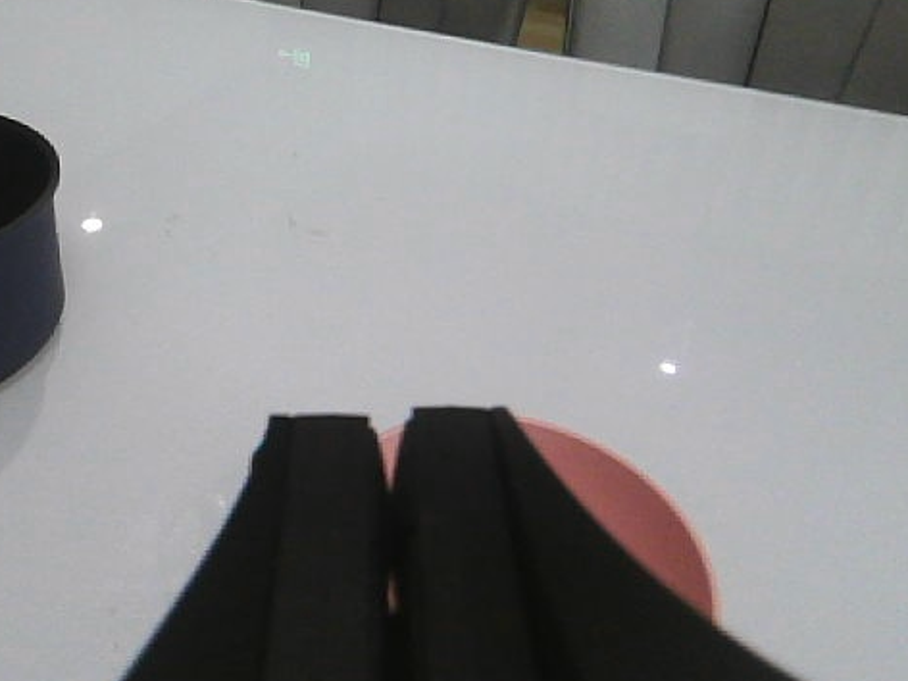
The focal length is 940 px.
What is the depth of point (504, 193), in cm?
65.1
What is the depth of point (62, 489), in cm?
40.1
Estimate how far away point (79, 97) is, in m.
0.750
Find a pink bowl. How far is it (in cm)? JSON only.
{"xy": [628, 503], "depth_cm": 35.1}
